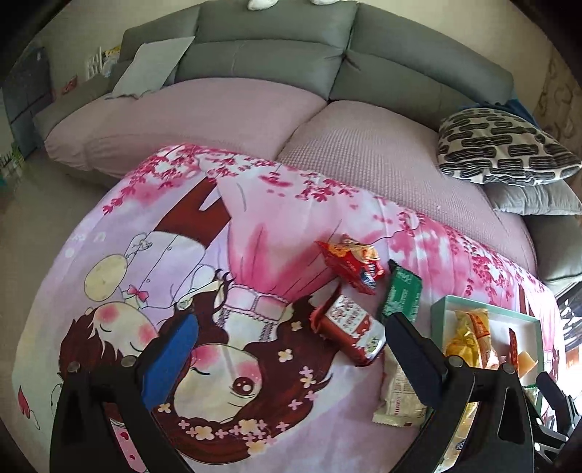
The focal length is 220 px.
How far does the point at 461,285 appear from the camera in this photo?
249mm

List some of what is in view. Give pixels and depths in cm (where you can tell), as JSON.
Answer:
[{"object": "green pack", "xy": [402, 293], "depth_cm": 21.4}, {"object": "red-and-white pack", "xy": [349, 329], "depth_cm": 18.9}, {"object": "pale pack", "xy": [398, 396], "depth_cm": 15.8}, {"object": "red crinkled pack", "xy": [351, 263], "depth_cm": 20.4}, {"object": "mauve cover", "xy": [363, 153], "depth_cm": 39.7}, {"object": "mint-green tray", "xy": [499, 331]}]

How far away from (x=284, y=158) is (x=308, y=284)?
28.3 centimetres

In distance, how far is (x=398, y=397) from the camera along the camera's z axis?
0.157 m

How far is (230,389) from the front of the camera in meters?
0.168

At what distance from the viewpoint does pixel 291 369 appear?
18.4cm

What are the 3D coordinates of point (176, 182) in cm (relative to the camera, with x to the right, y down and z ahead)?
(-16.8, -10.2, 29.0)

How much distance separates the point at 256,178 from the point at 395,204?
8.75 inches

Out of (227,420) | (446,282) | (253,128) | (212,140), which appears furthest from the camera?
(253,128)

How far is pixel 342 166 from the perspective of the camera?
0.385 m

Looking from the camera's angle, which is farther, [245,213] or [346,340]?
[245,213]

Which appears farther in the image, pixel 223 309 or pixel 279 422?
pixel 223 309

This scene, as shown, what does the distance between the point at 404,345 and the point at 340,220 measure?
22.0 centimetres

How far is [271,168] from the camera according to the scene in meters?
0.342

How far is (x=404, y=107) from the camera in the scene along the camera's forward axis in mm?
616

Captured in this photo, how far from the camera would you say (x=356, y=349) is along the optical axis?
178mm

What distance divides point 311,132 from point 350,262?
37.0 centimetres

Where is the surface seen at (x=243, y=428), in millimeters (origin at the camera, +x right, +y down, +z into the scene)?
(-41, 156, 147)
